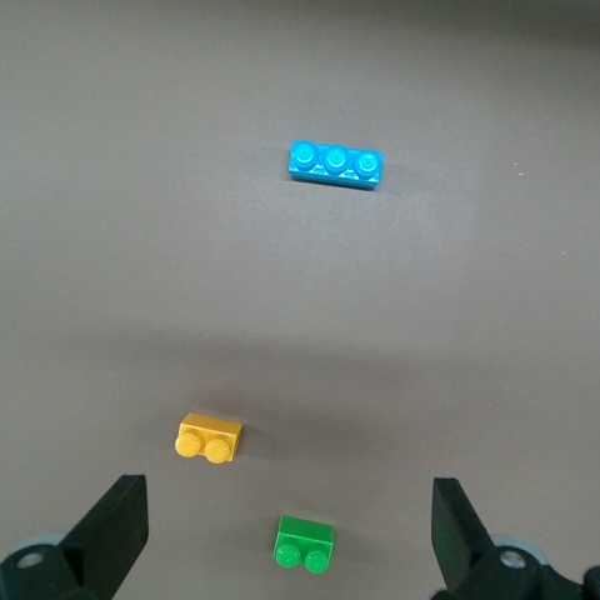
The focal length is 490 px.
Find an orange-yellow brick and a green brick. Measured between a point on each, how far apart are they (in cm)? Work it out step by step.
Orange-yellow brick: at (209, 439), depth ≈ 51.8 cm
Green brick: at (305, 545), depth ≈ 52.9 cm
Difference across the image ≈ 15.8 cm
Depth difference = 52.9 - 51.8 = 1.1 cm
Distance = √(difference across the image² + depth difference²) = √(15.8² + 1.1²) = 15.8 cm
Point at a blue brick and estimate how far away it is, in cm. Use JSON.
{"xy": [334, 163], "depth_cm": 48.2}
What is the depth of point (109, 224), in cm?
53.6
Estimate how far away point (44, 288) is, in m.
0.541
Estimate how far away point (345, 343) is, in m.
0.553
